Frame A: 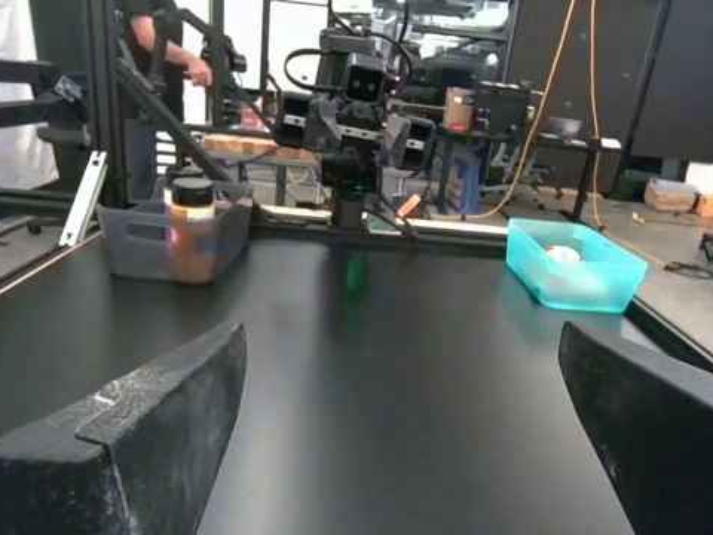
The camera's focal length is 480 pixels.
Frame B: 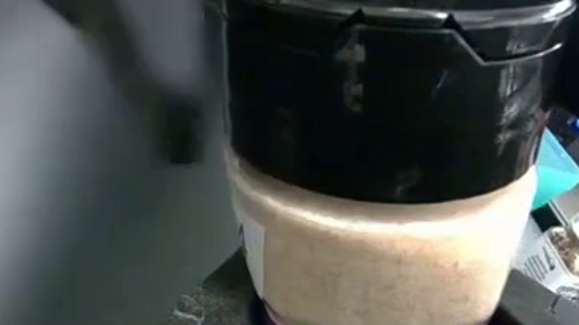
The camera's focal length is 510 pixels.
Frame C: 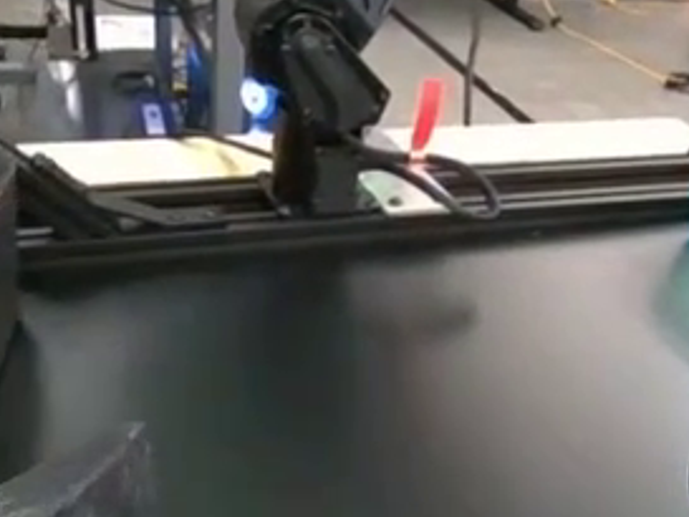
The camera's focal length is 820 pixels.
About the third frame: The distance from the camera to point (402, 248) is 515 mm.
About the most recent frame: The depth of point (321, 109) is 464 mm.
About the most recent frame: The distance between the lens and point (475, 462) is 352 mm.
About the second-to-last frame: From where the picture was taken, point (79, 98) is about 356 mm away.
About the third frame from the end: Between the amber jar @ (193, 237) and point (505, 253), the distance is 457 mm.
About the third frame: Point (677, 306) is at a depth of 481 mm.
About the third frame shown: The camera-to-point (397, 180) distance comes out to 535 mm.
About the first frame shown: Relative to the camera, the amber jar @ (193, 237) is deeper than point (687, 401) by 460 mm.
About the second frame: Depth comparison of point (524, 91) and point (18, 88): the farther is point (18, 88).
